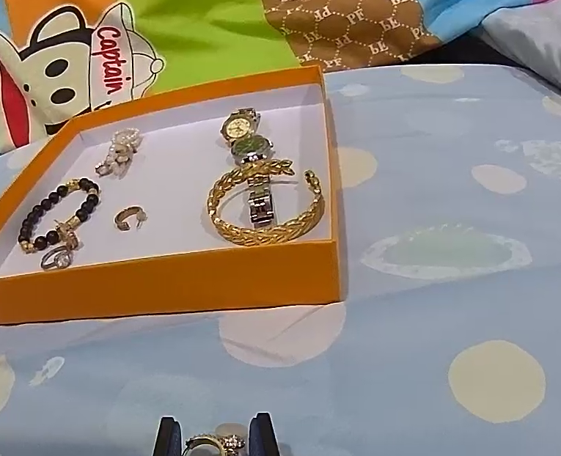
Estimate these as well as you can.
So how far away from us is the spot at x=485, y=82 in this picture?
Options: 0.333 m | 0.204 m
0.333 m
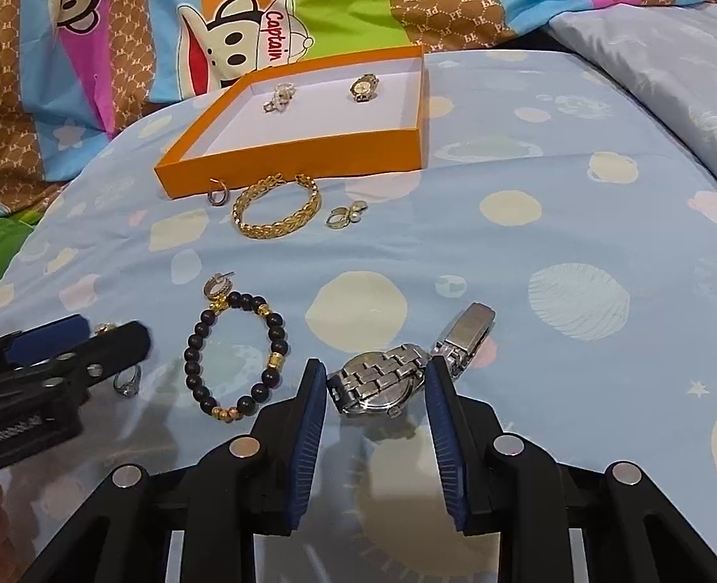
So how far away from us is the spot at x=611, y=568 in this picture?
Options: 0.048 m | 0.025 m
0.048 m
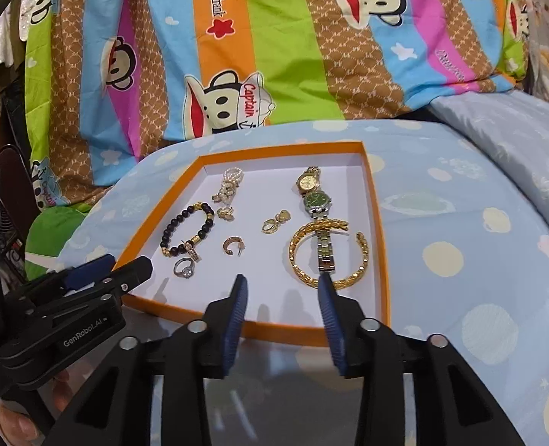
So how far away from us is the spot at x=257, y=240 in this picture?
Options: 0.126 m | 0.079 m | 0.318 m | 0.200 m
0.200 m
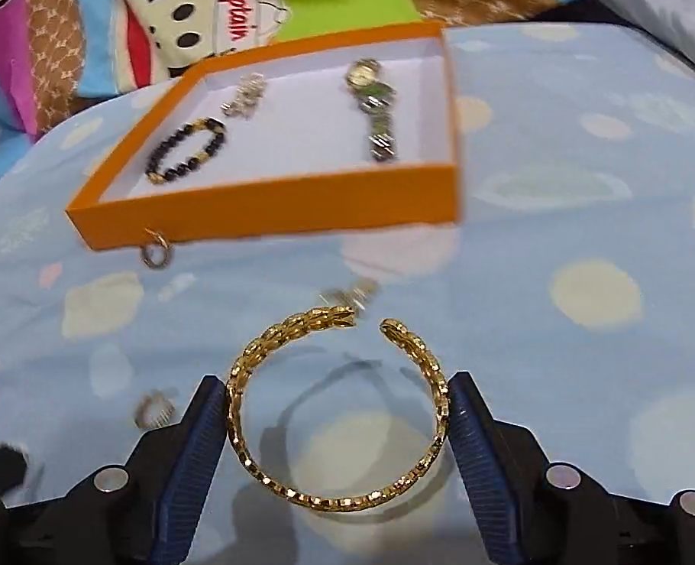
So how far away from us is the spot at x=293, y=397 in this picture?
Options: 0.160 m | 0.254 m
0.160 m
